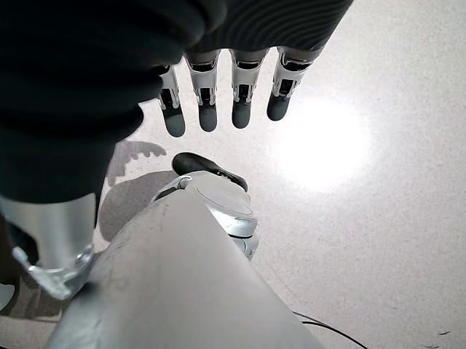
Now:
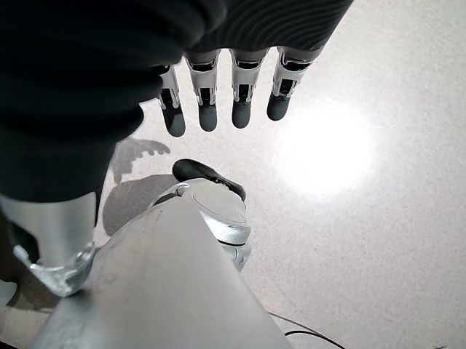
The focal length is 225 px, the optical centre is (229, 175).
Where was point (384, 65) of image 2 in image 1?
[382, 53]
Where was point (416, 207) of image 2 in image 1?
[417, 194]
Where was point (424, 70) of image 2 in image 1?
[423, 56]
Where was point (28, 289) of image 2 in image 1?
[25, 292]
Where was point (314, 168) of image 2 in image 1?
[315, 158]
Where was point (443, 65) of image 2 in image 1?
[440, 51]
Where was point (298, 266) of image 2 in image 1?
[302, 257]
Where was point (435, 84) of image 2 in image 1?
[433, 71]
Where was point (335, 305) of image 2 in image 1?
[340, 295]
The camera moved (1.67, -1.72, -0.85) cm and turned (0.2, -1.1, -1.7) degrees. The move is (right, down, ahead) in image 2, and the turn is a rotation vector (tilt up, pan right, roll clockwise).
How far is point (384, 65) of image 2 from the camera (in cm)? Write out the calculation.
Match in image 1: (382, 53)
Lens distortion: small
Corrected for the turn = (382, 53) rotated by (-0.2, 1.1, 1.7) degrees = (392, 57)
Parallax in x = 392 − 384 = 8 px, too small to triangulate
Depth by eye ≈ 57.2 cm
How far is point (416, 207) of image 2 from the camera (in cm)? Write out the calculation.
Match in image 1: (417, 194)
Lens distortion: small
Corrected for the turn = (417, 194) rotated by (-0.2, 1.1, 1.7) degrees = (424, 201)
Parallax in x = 424 − 416 = 8 px, too small to triangulate
Depth by eye ≈ 62.1 cm
